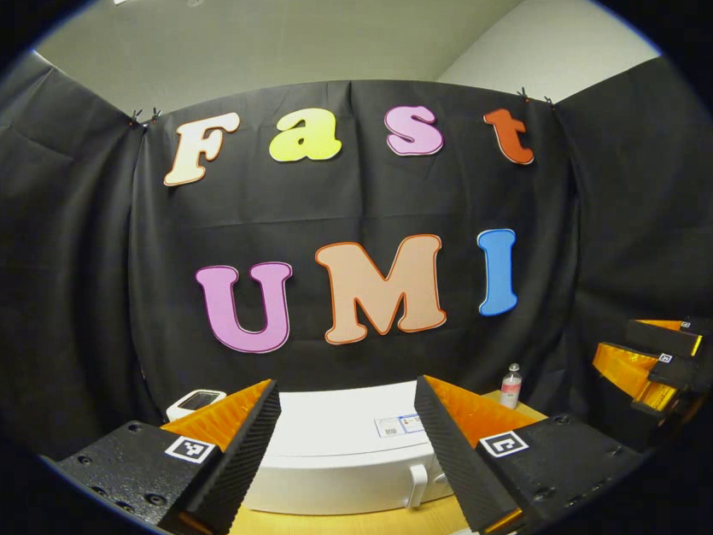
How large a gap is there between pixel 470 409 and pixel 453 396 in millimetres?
14

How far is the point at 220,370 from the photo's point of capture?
2.363 feet

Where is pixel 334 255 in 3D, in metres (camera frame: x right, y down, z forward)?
(-0.059, -0.035, 0.726)

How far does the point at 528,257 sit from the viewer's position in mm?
794

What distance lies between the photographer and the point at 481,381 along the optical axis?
2.519ft

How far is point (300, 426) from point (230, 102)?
1096 millimetres

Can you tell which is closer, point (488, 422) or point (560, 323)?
point (488, 422)

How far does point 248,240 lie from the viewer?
2.373 ft

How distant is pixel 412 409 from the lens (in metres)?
0.42

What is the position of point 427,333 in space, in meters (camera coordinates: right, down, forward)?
(0.206, 0.217, 0.751)

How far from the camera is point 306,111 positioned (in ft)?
2.45

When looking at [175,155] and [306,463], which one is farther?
[175,155]

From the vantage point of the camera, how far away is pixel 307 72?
0.99m

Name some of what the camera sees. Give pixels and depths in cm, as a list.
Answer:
- small bottle (511,386): 61.5 cm
- small white appliance (197,399): 57.4 cm
- white microwave (334,429): 37.3 cm

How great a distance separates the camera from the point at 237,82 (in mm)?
952

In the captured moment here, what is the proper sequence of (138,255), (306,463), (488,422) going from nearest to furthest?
(488,422), (306,463), (138,255)

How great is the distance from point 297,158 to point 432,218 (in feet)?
1.47

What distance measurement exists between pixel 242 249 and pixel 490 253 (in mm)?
730
